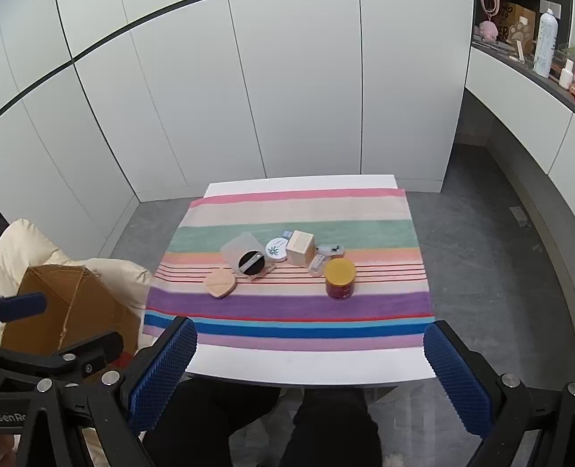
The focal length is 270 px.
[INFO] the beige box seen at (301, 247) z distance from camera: 20.8 inches
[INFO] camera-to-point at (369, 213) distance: 24.8 inches
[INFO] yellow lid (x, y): (339, 278)
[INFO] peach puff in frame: Yes
